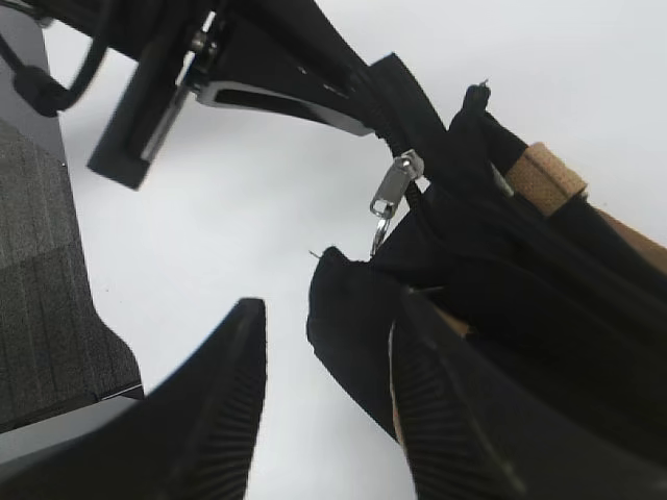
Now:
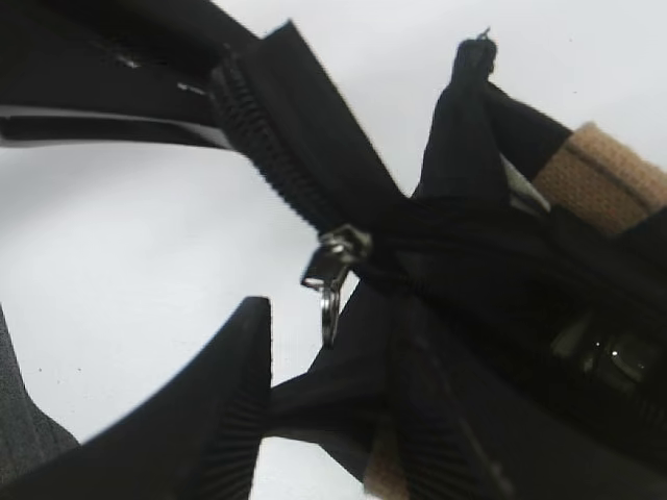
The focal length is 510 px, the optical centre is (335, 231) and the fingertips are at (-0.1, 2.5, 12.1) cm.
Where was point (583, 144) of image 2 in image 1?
[533, 153]
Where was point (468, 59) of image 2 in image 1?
[472, 97]
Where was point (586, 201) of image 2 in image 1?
[534, 191]
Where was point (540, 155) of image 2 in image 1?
[510, 161]
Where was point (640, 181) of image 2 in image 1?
[562, 178]
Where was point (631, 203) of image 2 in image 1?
[557, 192]
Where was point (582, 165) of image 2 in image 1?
[532, 167]
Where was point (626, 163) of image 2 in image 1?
[555, 166]
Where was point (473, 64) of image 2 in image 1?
[475, 100]
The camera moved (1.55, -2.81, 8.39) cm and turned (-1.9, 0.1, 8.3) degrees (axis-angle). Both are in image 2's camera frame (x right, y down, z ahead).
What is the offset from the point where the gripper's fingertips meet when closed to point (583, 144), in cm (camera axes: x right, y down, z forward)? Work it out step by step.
In image 1: (533, 153)
Lens distortion: small
Corrected for the turn = (533, 153) rotated by (1.9, -0.1, -8.3) degrees = (519, 108)
Disparity in x = 519 - 583 = -64 px
Pixels from centre = 519 - 335 = 184 px
Depth = (focal length * move right - pixels from centre * move ahead) / disparity = (510 * 1.55 - 184 * 8.39) / (-64) = (790.5 - 1543.76) / (-64) = -753.26 / (-64) = 11.8 cm
Right of the camera = (x - centre x) * depth / focal length = (583 - 335) * 11.8 / 510 = 5.7 cm
Down from the camera = (y - centre y) * depth / focal length = (144 - 231) * 11.8 / 510 = -2.0 cm
From the fingertips = (right, down, depth) - fingertips = (5.7, -2.0, 11.8) - (-0.1, 2.5, 12.1) = (5.8, -4.5, -0.3) cm
Between the fingers? no
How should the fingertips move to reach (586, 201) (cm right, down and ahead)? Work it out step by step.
In image 1: (534, 191)
Lens distortion: small
Corrected for the turn = (534, 191) rotated by (1.9, -0.1, -8.3) degrees = (525, 146)
Disparity in x = 525 - 586 = -61 px
Pixels from centre = 525 - 335 = 190 px
Depth = (focal length * move right - pixels from centre * move ahead) / disparity = (510 * 1.55 - 190 * 8.39) / (-61) = (790.5 - 1594.1) / (-61) = -803.6 / (-61) = 13.2 cm
Right of the camera = (x - centre x) * depth / focal length = (586 - 335) * 13.2 / 510 = 6.5 cm
Down from the camera = (y - centre y) * depth / focal length = (201 - 231) * 13.2 / 510 = -0.8 cm
From the fingertips = (right, down, depth) - fingertips = (6.5, -0.8, 13.2) - (-0.1, 2.5, 12.1) = (6.6, -3.3, 1.1) cm
Between the fingers? no
